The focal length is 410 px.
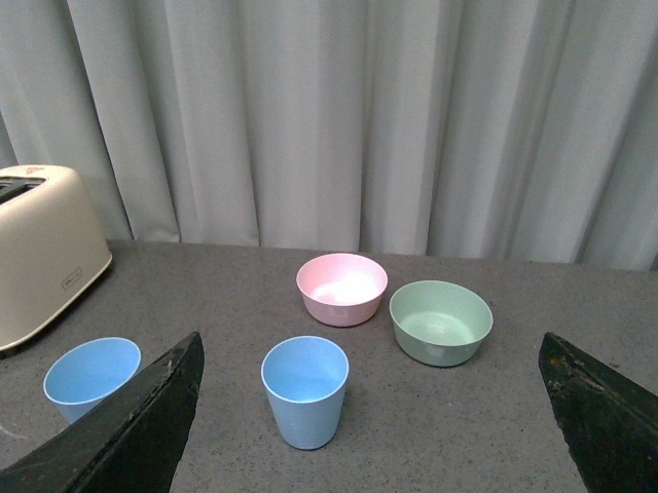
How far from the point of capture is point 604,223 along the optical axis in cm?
66.7

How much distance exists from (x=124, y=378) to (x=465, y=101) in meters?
0.560

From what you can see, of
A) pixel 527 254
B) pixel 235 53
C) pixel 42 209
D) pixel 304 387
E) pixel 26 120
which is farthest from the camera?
pixel 527 254

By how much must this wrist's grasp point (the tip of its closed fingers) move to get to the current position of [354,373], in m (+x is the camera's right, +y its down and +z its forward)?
(0.020, 0.116, 0.363)

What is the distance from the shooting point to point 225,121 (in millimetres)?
587

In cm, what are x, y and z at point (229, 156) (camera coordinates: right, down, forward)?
(-15.0, -14.3, 61.6)

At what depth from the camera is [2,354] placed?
1.611 feet

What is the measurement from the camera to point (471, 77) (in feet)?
1.887

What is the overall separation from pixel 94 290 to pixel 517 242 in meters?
0.693

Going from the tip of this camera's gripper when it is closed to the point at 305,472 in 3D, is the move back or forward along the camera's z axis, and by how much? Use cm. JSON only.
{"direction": "forward", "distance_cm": 26.2}

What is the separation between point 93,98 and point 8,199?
0.656 feet

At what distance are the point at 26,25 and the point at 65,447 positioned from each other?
670 millimetres

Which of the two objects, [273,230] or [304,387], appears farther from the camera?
[273,230]

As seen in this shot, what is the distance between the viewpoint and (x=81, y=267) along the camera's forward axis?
1.873 ft

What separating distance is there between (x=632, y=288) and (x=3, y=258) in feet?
2.745

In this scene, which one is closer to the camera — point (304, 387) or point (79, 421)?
point (79, 421)

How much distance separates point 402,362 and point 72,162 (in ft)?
1.913

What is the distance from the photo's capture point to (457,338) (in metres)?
0.507

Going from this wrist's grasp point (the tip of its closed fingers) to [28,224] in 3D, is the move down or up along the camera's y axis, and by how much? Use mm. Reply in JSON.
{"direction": "up", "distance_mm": 55}

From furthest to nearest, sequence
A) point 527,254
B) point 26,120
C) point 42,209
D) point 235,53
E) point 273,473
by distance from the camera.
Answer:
point 527,254 > point 26,120 > point 235,53 > point 42,209 > point 273,473

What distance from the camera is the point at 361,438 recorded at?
39.2cm

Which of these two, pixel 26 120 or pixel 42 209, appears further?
pixel 26 120

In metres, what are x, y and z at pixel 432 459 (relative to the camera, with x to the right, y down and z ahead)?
(0.094, 0.191, 0.373)

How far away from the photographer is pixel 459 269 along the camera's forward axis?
2.142 feet

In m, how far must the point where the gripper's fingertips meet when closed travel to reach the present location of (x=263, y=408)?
0.359

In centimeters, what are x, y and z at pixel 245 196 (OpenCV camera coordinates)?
(-13.6, -8.9, 66.2)

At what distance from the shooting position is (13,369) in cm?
47.2
